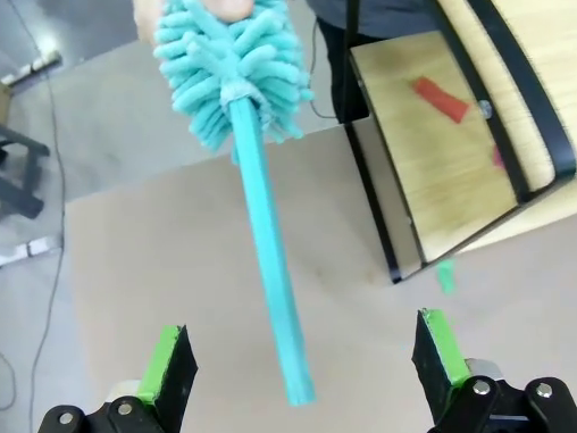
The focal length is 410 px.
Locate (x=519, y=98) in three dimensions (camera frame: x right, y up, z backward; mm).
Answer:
(85, 42, -131)

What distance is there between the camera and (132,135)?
1.570m

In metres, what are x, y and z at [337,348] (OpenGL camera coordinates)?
(0.055, -0.145, -0.439)

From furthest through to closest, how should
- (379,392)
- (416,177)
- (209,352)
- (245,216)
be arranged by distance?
(245,216)
(209,352)
(379,392)
(416,177)

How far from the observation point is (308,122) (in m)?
1.337

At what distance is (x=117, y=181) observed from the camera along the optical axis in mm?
1520

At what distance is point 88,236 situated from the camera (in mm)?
504

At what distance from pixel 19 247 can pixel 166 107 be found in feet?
2.798

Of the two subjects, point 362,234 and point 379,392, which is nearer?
point 379,392

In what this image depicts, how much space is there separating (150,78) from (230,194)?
1.366 meters

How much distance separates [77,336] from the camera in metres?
1.370

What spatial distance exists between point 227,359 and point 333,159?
26.6 cm

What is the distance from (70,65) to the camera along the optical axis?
1723mm

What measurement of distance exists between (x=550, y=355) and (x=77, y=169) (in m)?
1.701

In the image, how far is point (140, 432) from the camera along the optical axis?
8.5 centimetres

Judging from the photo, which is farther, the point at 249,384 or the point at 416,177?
the point at 249,384

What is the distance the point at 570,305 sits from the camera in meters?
0.415

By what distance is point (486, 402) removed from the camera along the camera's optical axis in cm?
8.6

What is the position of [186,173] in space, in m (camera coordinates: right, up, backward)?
(-0.128, 0.054, -0.511)

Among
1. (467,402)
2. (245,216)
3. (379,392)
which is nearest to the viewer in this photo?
(467,402)

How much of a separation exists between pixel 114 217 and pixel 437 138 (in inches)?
15.83

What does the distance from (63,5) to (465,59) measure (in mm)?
2431

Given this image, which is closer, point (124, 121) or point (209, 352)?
point (209, 352)
